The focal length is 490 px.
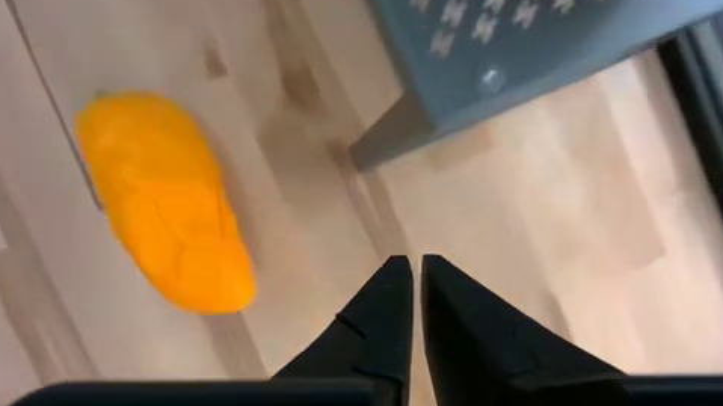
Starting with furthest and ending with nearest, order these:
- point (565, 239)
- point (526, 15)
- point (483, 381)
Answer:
point (565, 239)
point (526, 15)
point (483, 381)

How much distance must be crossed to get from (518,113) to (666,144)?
11.2 centimetres

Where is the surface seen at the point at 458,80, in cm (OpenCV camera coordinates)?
(3.0, -3.8, 15.2)

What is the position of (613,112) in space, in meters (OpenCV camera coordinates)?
(0.167, -0.060, 0.318)

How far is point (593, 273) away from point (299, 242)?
187mm

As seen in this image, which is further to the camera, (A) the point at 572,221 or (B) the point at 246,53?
(A) the point at 572,221

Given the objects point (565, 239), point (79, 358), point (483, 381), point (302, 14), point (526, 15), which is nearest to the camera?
point (483, 381)

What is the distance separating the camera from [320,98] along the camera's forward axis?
0.281 meters

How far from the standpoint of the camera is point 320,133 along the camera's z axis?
0.918 ft

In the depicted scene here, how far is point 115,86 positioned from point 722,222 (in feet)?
1.288

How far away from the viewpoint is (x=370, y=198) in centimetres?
28.3

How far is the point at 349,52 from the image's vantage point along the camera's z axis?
0.936 feet

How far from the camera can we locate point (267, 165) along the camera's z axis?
27.3 cm

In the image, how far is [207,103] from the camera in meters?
0.268

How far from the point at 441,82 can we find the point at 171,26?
7.12 inches

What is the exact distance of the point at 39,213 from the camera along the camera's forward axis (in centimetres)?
25.0

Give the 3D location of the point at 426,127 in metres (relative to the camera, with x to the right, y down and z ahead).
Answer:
(0.021, -0.024, 0.156)

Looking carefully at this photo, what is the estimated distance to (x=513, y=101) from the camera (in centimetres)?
16.6

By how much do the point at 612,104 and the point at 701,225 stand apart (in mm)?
105

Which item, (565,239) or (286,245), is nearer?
(286,245)

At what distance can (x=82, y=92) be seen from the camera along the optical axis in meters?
0.256

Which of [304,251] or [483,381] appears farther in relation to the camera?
[304,251]

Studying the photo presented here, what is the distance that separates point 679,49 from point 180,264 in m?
0.332
